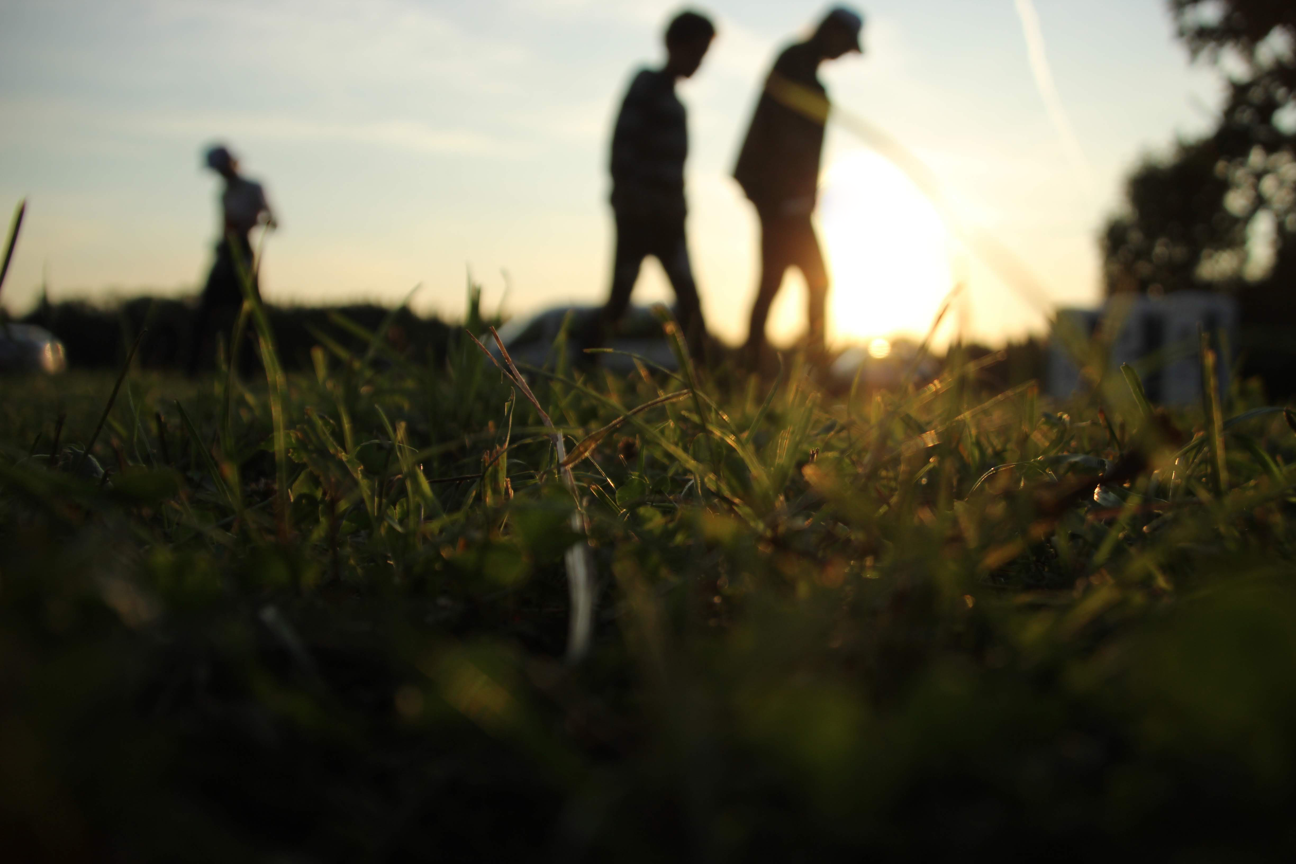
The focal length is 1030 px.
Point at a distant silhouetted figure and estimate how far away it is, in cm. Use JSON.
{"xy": [793, 170], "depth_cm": 488.2}
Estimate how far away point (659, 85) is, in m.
4.739
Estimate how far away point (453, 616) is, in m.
1.596
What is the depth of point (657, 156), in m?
4.768
